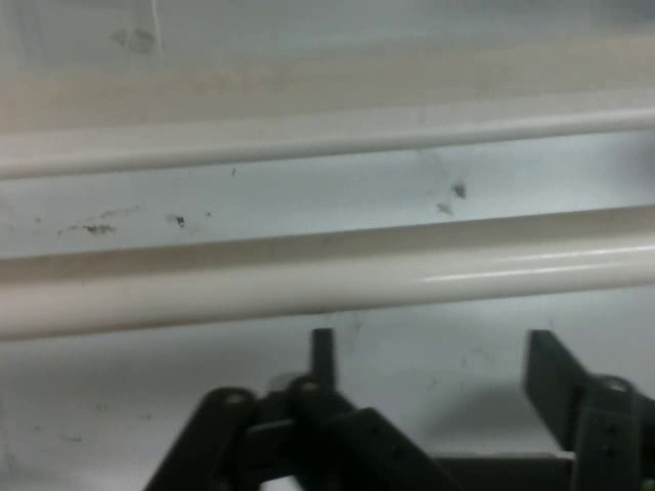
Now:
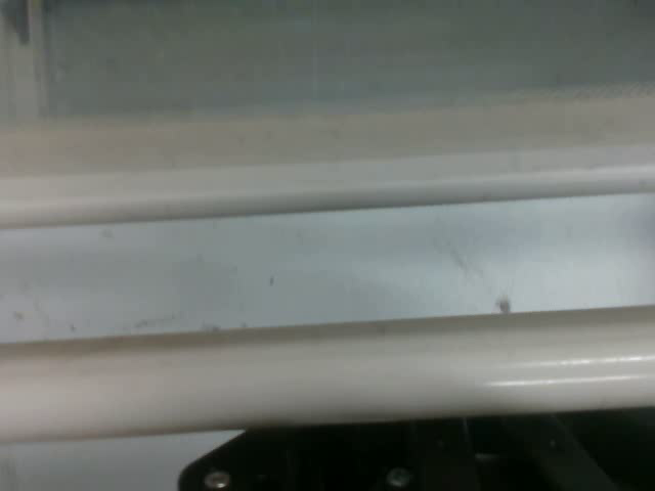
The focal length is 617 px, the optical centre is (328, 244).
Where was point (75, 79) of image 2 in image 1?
out of view
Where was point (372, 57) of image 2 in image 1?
out of view
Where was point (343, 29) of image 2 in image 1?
out of view
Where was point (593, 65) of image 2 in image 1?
out of view
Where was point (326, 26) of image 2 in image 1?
out of view
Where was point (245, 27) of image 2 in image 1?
out of view
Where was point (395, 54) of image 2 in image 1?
out of view
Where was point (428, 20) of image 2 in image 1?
out of view
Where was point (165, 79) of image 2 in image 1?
out of view
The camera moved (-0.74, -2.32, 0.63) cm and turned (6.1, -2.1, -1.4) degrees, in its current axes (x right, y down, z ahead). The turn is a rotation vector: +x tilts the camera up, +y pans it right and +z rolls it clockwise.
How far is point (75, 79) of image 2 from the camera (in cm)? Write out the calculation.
Match in image 1: out of view, so can't triangulate
Depth ≈ 33.4 cm
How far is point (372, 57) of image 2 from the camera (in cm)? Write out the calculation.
Match in image 1: out of view, so can't triangulate
Depth ≈ 33.6 cm
